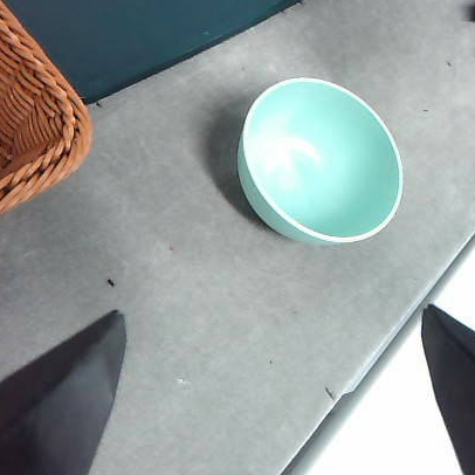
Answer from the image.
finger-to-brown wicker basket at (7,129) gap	25.4 centimetres.
